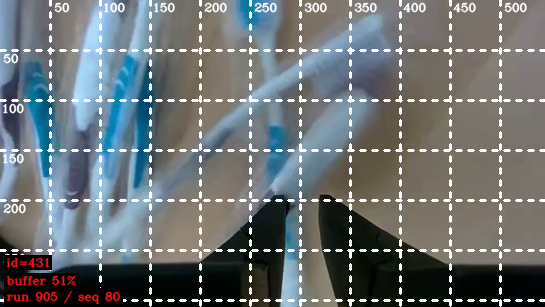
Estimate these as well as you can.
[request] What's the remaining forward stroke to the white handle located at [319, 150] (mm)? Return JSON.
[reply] {"value_mm": 10}
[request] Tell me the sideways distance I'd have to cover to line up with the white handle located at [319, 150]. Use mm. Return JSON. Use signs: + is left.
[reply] {"left_mm": -8}
